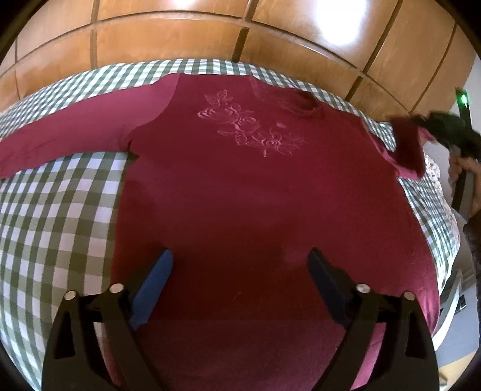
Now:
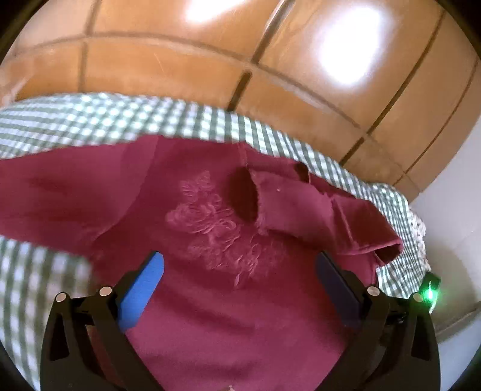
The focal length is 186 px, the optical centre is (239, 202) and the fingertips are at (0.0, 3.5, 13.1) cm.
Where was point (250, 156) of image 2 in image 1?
[259, 84]
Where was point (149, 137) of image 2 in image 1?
[172, 75]
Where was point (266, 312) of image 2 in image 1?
[297, 178]
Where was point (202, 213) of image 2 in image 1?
[225, 113]
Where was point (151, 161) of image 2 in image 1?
[176, 87]
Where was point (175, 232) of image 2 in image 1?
[205, 122]
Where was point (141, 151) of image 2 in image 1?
[165, 84]
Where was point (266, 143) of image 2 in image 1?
[272, 80]
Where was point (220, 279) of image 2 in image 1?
[249, 152]
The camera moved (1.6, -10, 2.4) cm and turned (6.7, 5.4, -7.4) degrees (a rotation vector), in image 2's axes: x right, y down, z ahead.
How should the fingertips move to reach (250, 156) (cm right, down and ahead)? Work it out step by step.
In image 1: (259, 84)
Lens distortion: too large to triangulate
Depth: about 28.7 cm
Right of the camera: about 1.8 cm
Down from the camera: about -7.3 cm
Offset = (right, down, depth) - fingertips = (1.8, -7.3, 28.7) - (0.0, 3.5, 13.1) = (1.8, -10.8, 15.6) cm
Between the fingers? no
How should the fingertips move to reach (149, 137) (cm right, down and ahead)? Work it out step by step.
In image 1: (172, 75)
Lens distortion: too large to triangulate
Depth: about 22.7 cm
Right of the camera: about -12.5 cm
Down from the camera: about -9.0 cm
Offset = (right, down, depth) - fingertips = (-12.5, -9.0, 22.7) - (0.0, 3.5, 13.1) = (-12.5, -12.5, 9.6) cm
Between the fingers? no
